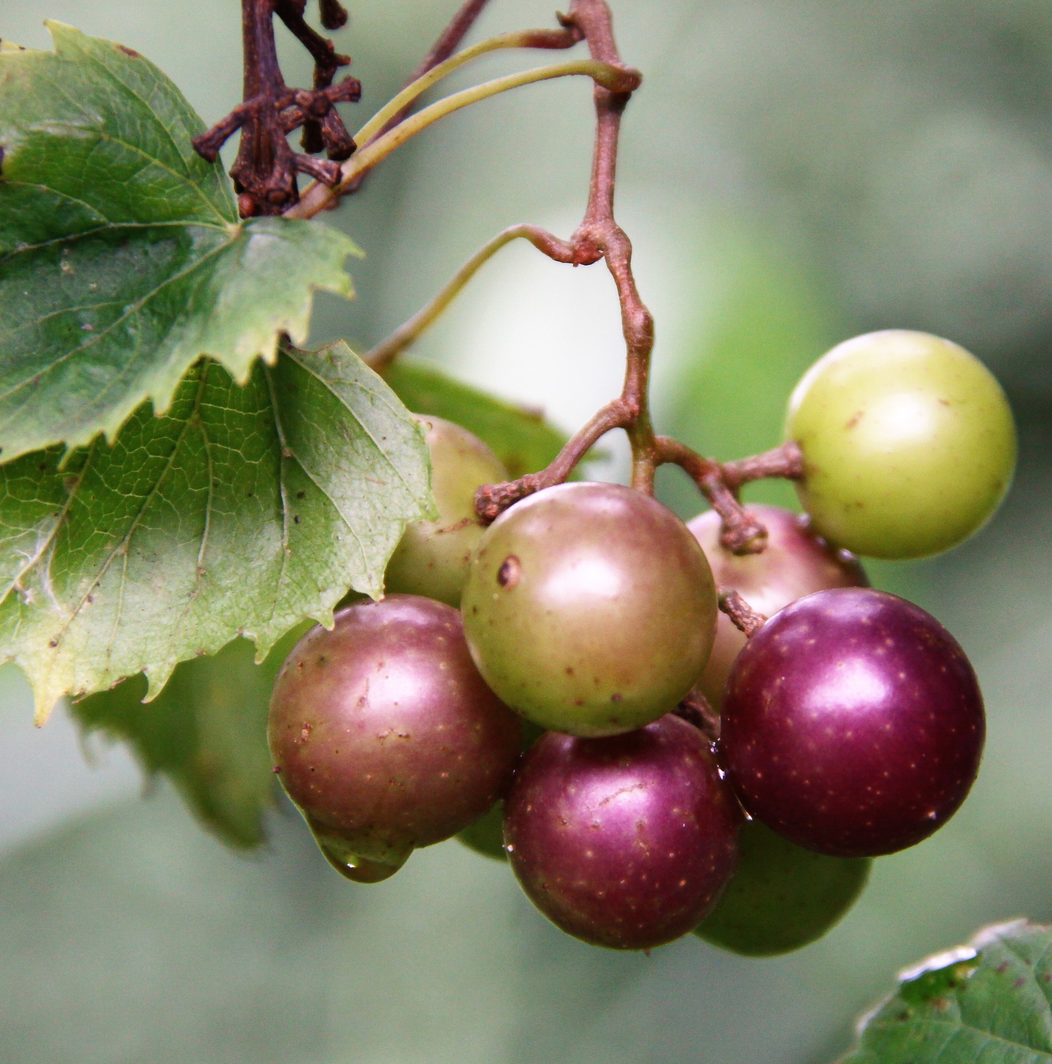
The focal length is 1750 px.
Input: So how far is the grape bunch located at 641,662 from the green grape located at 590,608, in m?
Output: 0.006 m
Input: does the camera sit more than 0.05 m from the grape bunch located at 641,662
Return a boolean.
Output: true
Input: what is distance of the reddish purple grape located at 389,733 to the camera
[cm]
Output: 13.5 cm
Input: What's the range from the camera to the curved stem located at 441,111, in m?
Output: 0.148 m
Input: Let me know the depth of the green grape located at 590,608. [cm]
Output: 12.8 cm
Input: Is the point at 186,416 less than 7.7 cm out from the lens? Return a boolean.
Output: false
